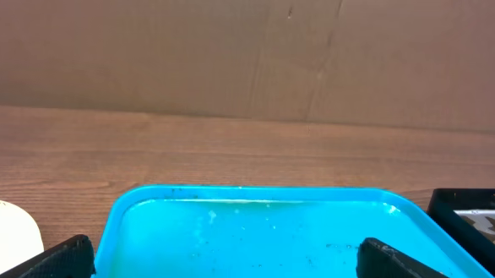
From the fingertips, how far forward (along the gripper axis) is the tray at (212, 245) (centimetres)? Roughly is fine.
=> Around 16 centimetres to go.
Is the tray at (212, 245) to the gripper's left or to its right?
=> Left, that's it.
